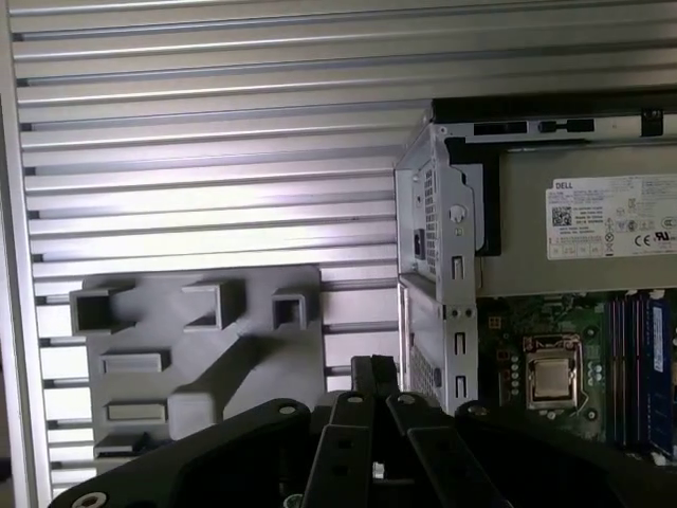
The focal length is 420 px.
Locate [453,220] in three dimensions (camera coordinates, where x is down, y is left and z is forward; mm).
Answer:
(-19, -56, 206)

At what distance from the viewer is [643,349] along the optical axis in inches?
14.18

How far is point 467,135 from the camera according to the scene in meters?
0.21

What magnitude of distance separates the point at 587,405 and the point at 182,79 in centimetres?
46.3

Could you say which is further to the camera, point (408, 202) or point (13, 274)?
point (13, 274)

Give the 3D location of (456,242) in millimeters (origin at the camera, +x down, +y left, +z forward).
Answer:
(-8, -58, 206)

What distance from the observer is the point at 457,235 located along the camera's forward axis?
20.6 centimetres

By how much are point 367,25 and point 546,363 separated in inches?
13.13

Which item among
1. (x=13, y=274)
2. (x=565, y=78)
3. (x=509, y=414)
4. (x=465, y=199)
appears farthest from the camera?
(x=13, y=274)

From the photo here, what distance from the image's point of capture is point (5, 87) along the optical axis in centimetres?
37.4

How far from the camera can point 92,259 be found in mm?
382

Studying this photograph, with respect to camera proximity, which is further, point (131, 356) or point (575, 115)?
point (131, 356)

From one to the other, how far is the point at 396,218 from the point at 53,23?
13.85 inches

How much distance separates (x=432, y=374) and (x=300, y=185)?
0.677 feet

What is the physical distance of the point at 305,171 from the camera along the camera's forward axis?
37.2 cm

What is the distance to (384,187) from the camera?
1.218 ft

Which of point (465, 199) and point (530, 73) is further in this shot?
point (530, 73)

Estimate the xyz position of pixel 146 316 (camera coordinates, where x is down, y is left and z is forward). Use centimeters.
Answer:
(5.3, 17.4, 37.6)

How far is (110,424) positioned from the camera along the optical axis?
0.38 m

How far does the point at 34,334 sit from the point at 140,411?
0.12 metres

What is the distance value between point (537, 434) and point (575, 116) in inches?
6.70

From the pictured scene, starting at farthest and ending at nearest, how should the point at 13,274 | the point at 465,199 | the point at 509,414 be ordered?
the point at 13,274 > the point at 465,199 > the point at 509,414

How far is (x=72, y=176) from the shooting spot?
1.241ft
